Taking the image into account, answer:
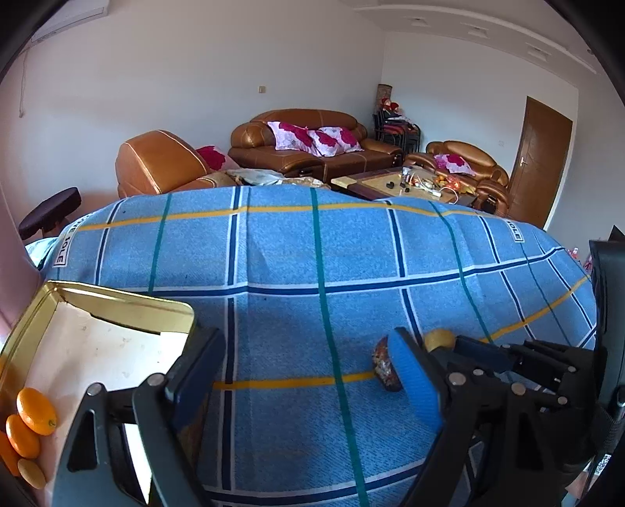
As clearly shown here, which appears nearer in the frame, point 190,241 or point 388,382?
point 388,382

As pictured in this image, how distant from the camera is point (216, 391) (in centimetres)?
14.0

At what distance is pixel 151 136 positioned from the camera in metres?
0.897

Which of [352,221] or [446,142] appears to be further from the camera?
[446,142]

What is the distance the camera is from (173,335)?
0.159m

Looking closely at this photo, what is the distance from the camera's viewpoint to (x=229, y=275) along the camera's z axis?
0.196 m

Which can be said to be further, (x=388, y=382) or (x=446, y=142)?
(x=446, y=142)

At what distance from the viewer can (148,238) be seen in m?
0.200

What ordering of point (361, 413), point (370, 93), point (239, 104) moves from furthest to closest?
point (370, 93)
point (239, 104)
point (361, 413)

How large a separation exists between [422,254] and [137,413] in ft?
0.811

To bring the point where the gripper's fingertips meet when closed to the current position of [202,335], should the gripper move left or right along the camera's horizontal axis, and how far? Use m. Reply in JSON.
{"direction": "left", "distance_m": 0.047}

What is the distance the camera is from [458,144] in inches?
104.91

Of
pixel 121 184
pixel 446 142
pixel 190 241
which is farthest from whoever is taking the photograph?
pixel 446 142

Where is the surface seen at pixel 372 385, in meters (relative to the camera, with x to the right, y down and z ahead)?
(0.047, 0.084, 0.150)

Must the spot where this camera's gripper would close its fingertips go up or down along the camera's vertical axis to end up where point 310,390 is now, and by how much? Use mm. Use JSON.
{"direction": "down", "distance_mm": 49}

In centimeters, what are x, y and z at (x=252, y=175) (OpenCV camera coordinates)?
(-31.3, -54.1, 131.9)

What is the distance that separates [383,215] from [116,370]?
27.7cm

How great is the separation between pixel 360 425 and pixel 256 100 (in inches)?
111.82

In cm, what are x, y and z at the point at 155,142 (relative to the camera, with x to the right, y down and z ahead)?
(-73.2, -60.5, 88.1)

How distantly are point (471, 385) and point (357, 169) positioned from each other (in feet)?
8.434

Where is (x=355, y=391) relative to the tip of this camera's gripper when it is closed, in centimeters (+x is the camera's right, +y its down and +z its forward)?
(3.4, 5.2, 1.6)

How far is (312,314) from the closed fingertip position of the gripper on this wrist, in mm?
59

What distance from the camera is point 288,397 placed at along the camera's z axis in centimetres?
14.0

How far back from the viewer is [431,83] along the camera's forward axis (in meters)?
2.630

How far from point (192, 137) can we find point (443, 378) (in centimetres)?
253.5

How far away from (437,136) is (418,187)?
2.574 m

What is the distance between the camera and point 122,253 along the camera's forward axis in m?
0.190
